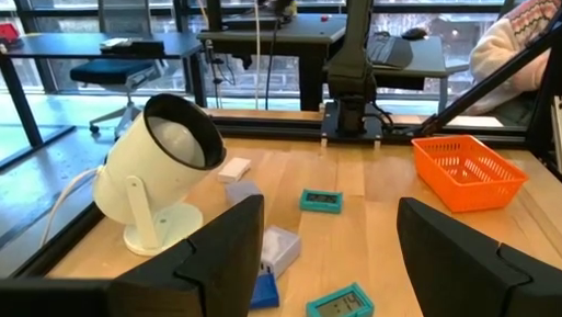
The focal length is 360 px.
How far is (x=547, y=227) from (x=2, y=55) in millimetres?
2600

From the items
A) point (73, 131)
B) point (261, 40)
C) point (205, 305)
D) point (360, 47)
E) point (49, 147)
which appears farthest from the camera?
point (73, 131)

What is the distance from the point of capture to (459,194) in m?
0.489

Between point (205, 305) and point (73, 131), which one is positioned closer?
point (205, 305)

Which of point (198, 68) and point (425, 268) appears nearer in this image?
point (425, 268)

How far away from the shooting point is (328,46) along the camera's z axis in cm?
104.1

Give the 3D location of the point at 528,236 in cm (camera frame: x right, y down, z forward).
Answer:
(33.2, 10.4, 45.9)

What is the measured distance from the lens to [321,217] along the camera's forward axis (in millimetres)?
514

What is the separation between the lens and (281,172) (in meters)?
0.632

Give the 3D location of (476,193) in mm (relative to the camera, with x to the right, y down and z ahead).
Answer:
(276, 50, 490)

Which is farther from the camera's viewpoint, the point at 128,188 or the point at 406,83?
the point at 406,83

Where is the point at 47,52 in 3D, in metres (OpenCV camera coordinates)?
(-1.327, -0.607, 2.049)

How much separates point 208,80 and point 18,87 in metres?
1.304

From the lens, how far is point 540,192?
546 mm

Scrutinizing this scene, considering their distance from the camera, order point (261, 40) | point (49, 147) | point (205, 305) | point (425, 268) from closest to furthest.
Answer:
point (205, 305)
point (425, 268)
point (261, 40)
point (49, 147)

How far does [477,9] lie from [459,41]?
0.975ft

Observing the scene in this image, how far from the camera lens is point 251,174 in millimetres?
632

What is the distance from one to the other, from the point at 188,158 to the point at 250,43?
0.774 m

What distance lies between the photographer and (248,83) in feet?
9.582

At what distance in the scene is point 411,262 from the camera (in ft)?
0.307

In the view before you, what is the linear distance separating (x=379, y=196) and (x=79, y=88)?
381.2cm

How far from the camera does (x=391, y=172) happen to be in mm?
617

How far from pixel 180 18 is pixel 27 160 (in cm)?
171.5
